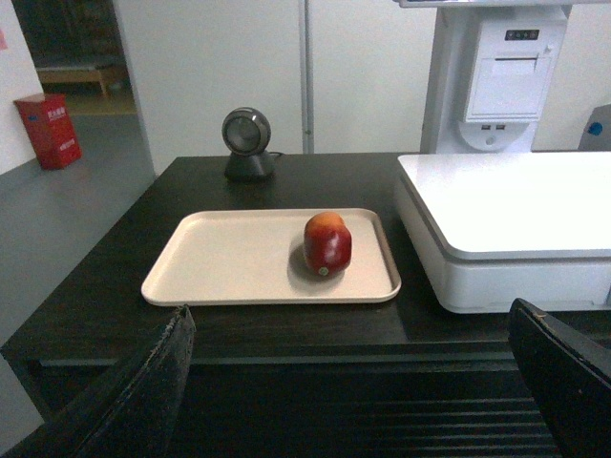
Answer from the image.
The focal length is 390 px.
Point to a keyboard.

I can't tell, because I don't see any keyboard.

Find the depth of point (590, 145). (in millimetres)

675 millimetres.

From the camera, how far is the mango (millimetres)?

445 millimetres.

